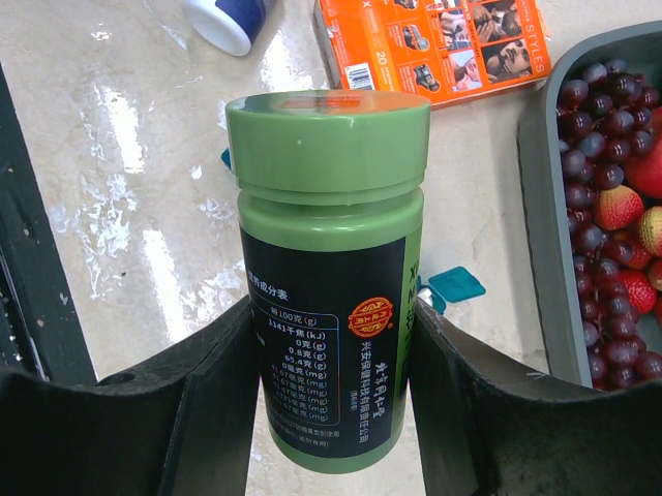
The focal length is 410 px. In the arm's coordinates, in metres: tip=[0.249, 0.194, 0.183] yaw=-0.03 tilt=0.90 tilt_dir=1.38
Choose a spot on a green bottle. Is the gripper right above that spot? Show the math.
Green bottle: pixel (329, 280)
Going straight down, the gripper lands at: (335, 303)
Gap right in the picture: about -0.012 m
Gap up in the picture: about 0.012 m
Picture right, in the arm's axes = (cos(yaw), sin(yaw)) = (cos(-0.03), sin(-0.03)) = (1.000, -0.030)
Picture up, in the arm's axes = (-sin(yaw), cos(yaw)) = (0.030, 1.000)
Move = gap right * picture right + gap up * picture up = -0.012 * (1.000, -0.030) + 0.012 * (0.030, 1.000) = (-0.012, 0.012) m
Target = tip + move = (0.249, 0.194) + (-0.012, 0.012) = (0.237, 0.206) m
Distance to move = sqrt((-0.012)^2 + 0.012^2) = 0.017 m
Lined up (within 0.02 m)? 0.017 < 0.02, so yes
